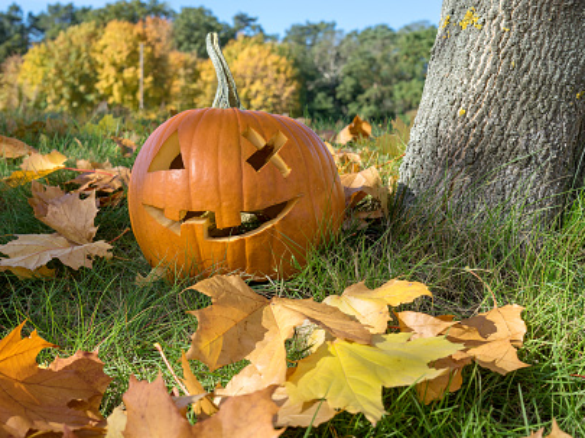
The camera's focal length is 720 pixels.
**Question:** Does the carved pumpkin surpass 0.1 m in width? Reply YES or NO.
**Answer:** YES

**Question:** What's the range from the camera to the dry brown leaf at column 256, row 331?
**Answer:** ~0.618 m

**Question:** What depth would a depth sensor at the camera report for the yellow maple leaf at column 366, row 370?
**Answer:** ~0.547 m

